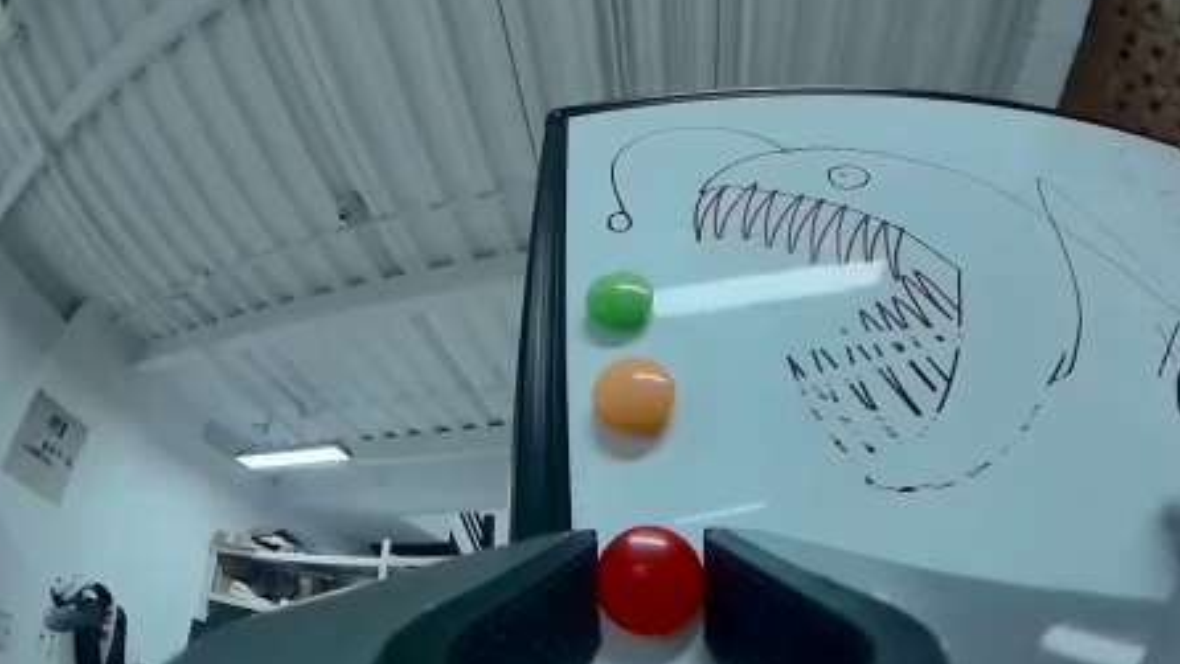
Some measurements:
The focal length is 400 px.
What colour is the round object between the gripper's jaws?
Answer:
The round object between the gripper's jaws is red.
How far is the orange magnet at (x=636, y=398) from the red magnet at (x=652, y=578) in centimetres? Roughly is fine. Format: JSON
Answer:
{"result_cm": 6}
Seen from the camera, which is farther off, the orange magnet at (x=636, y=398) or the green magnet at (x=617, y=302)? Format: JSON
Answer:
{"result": "green magnet"}
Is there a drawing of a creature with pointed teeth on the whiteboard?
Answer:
Yes, a creature with pointed teeth is drawn on the whiteboard.
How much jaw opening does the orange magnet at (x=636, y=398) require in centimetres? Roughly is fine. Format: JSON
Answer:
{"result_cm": 3}
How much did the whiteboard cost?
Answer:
I can't tell from the photo how much the whiteboard cost.
